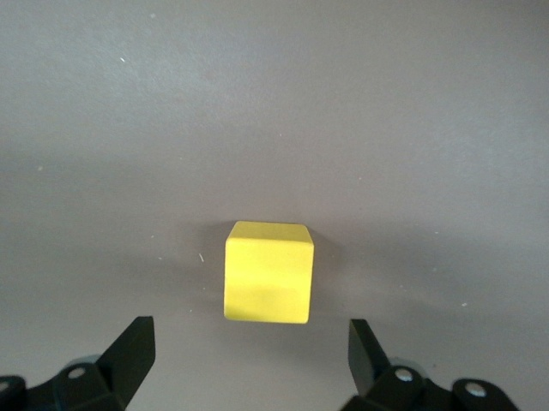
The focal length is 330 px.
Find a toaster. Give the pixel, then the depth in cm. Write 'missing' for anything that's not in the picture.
missing

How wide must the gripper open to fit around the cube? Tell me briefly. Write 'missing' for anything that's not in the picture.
Side to side, the width of the cube is about 5 cm.

